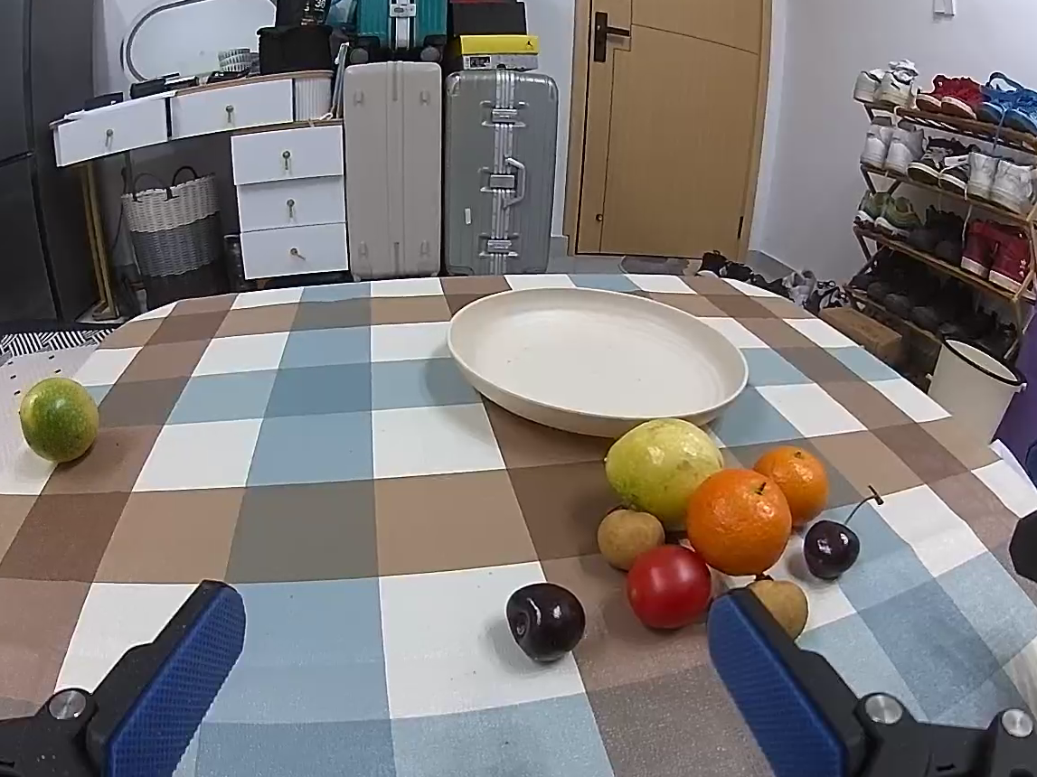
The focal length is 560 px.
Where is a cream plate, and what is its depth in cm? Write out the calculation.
Position in the image: (568, 358)
Endpoints: (448, 342), (746, 383)
Size in pixels = sqrt((746 - 448)^2 + (383 - 342)^2) = 301 px
Actual size ≈ 22.8 cm
Distance = focal length * actual size / size in pixels = 560 * 22.8 / 301 = 42.4 cm
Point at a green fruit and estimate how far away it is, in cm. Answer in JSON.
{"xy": [61, 416], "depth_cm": 29.6}
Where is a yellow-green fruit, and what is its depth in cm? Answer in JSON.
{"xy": [658, 460], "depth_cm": 26.7}
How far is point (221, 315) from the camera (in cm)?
55.0
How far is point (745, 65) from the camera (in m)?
2.217
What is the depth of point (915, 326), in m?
1.511
